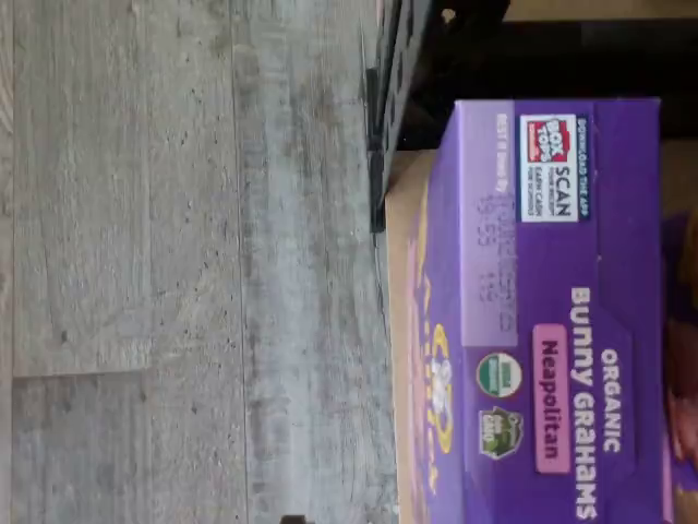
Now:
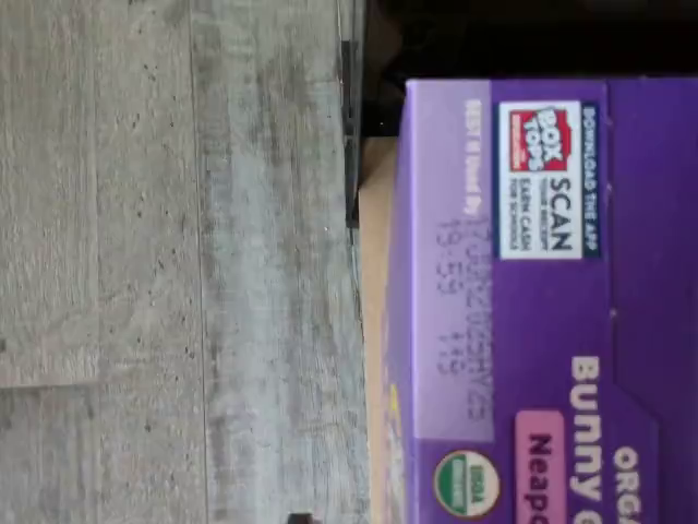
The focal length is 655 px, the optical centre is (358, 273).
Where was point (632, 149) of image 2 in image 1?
[611, 147]
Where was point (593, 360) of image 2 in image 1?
[586, 290]
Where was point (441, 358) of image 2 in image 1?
[481, 290]
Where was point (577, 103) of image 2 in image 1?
[573, 115]
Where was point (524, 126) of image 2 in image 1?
[537, 131]
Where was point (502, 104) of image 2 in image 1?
[522, 116]
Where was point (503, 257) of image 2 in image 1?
[523, 220]
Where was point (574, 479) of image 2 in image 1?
[573, 371]
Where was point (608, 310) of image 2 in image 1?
[595, 256]
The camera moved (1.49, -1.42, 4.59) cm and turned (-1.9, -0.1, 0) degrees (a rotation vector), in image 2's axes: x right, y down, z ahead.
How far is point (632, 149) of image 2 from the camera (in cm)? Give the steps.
Match in image 1: (611, 147)
Lens distortion: small
Corrected for the turn = (611, 147) rotated by (1.9, 0.1, 0) degrees = (614, 124)
Parallax in y = 124 − 149 = -25 px
Pixels from centre = 124 − 273 = -149 px
Depth = (focal length × move down − pixels from centre × move ahead) / parallax = (655 × (-1.42) − (-149) × 4.59) / (-25) = (-930.1 − (-683.91)) / (-25) = -246.19 / (-25) = 9.8 cm
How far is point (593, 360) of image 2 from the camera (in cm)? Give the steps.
Match in image 1: (586, 290)
Lens distortion: small
Corrected for the turn = (586, 290) rotated by (1.9, 0.1, 0) degrees = (587, 268)
Parallax in y = 268 − 360 = -92 px
Pixels from centre = 268 − 273 = -5 px
Depth = (focal length × move down − pixels from centre × move ahead) / parallax = (655 × (-1.42) − (-5) × 4.59) / (-92) = (-930.1 − (-22.95)) / (-92) = -907.15 / (-92) = 9.9 cm
